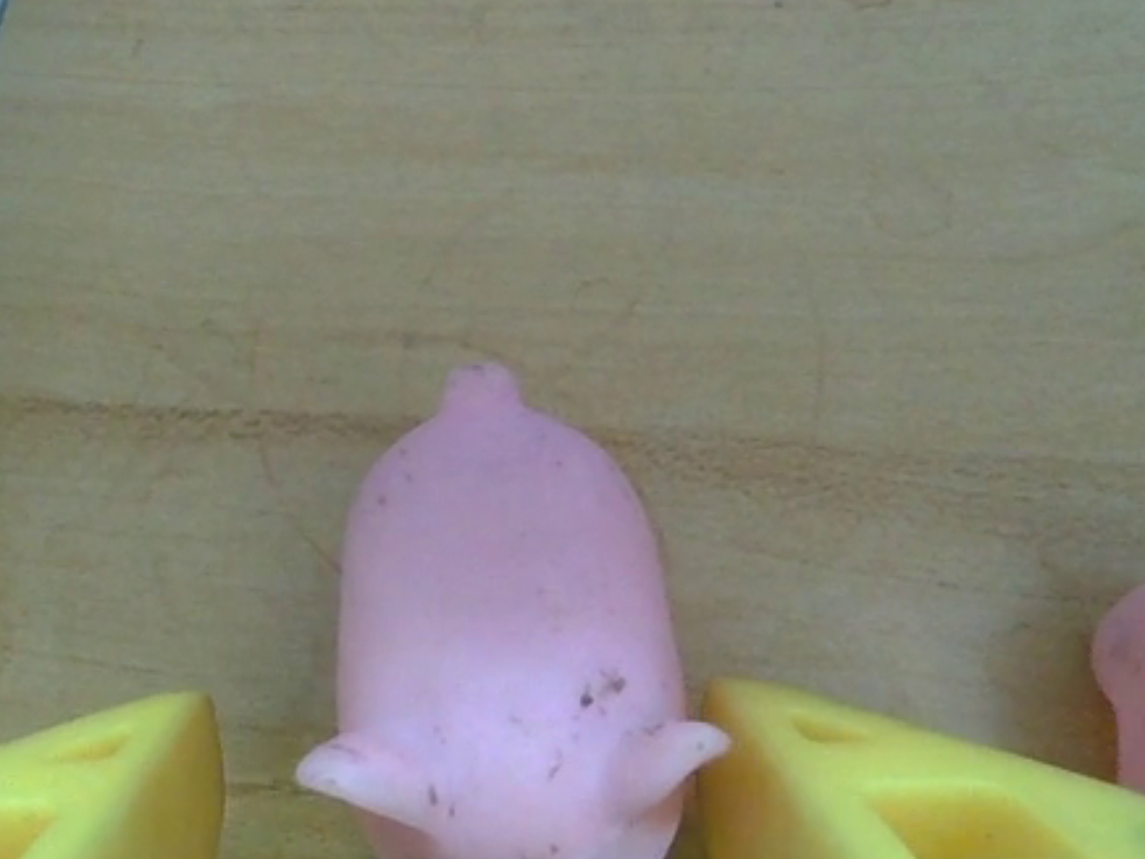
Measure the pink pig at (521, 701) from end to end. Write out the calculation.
Physical size ≈ 3.5 cm
Endpoints: (344, 550), (674, 831)
Size in the image = sqrt((674 - 344)^2 + (831 - 550)^2) = 433 px
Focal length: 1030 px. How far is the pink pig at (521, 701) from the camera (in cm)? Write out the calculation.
Distance = focal length * physical size / size in the image = 1030 * 3.5 / 433 = 8.3 cm
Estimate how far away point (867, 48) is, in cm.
12.9
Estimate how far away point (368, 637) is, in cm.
8.3
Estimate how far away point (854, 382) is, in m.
0.113
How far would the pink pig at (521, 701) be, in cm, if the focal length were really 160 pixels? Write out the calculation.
Distance = focal length * physical size / size in the image = 160 * 3.5 / 433 = 1.3 cm
